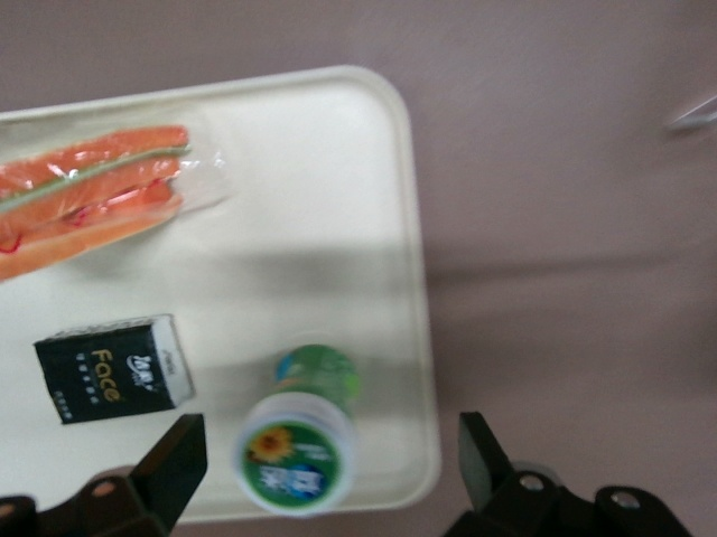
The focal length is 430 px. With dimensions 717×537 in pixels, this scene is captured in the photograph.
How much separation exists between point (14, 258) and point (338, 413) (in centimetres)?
14.8

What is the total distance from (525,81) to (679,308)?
163 mm

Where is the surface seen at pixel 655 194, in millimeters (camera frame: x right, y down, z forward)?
(166, -43, 243)

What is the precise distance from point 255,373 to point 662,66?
0.954 feet

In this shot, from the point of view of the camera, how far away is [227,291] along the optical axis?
0.263m

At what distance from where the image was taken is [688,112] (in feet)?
0.764

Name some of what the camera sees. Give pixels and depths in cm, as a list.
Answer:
- cream tray [336, 168]: 24.5 cm
- green gum [300, 441]: 17.9 cm

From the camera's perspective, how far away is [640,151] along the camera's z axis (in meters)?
0.238

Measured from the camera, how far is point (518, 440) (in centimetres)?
27.8

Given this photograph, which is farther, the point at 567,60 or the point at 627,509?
the point at 567,60

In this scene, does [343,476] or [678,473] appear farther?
[678,473]

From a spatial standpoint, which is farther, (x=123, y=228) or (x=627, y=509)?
(x=123, y=228)

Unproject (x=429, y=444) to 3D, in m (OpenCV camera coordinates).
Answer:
(0.042, 0.112, 0.274)

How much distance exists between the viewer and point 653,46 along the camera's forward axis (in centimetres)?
22.7

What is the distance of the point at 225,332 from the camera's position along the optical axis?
26.8 centimetres

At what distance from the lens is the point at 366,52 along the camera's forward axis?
0.765ft

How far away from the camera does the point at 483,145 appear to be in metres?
0.241
